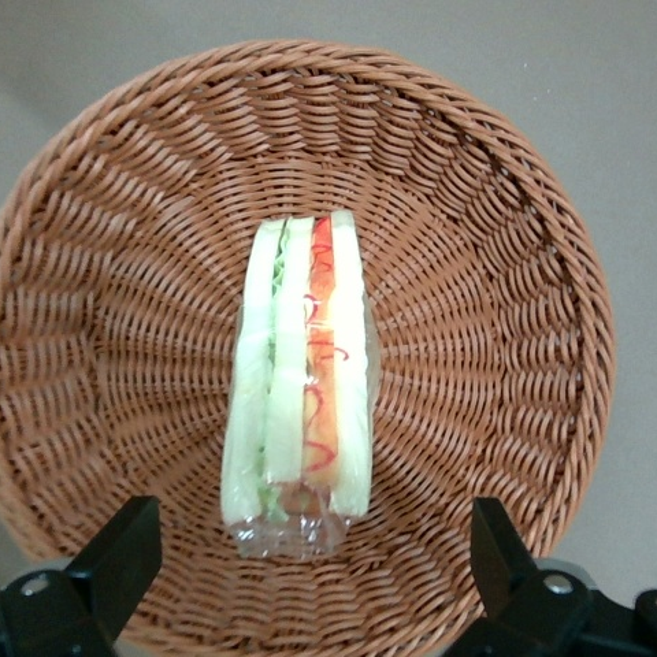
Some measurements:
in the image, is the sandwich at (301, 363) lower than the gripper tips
No.
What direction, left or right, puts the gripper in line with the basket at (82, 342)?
My answer: left.
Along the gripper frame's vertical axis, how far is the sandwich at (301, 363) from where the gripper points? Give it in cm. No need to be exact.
It's 4 centimeters up.
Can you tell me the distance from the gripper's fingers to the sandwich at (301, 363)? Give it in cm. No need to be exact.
It's 6 centimeters.
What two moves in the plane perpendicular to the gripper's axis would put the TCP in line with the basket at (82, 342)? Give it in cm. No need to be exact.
The gripper should go 13 centimeters left and 3 centimeters up.
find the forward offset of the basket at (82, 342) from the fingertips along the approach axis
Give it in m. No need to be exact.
It's 0.12 meters.
